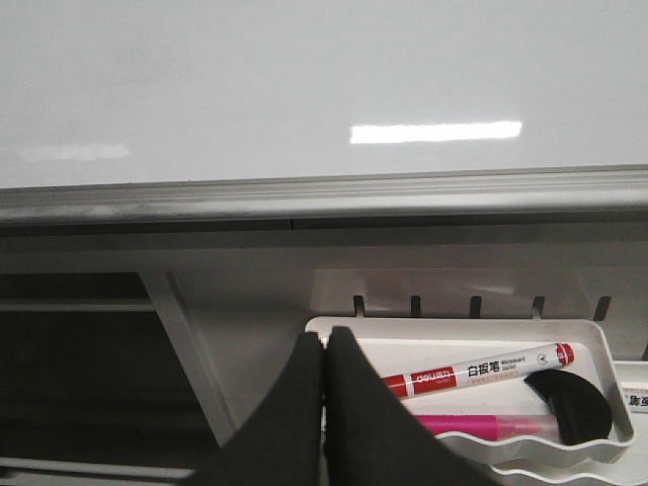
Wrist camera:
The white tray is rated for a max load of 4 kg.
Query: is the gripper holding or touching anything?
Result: Nothing that I can see
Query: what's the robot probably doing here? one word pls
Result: Picking
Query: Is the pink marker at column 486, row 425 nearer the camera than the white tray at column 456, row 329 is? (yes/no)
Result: yes
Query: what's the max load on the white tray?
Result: The white tray's max load is 4 kg.
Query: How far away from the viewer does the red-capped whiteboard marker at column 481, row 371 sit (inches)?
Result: 13.0 in
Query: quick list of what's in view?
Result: White board-like surface, metal ledge, white tray, markers, black rounded object, dark gripper
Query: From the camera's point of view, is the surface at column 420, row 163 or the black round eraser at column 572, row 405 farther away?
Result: the black round eraser at column 572, row 405
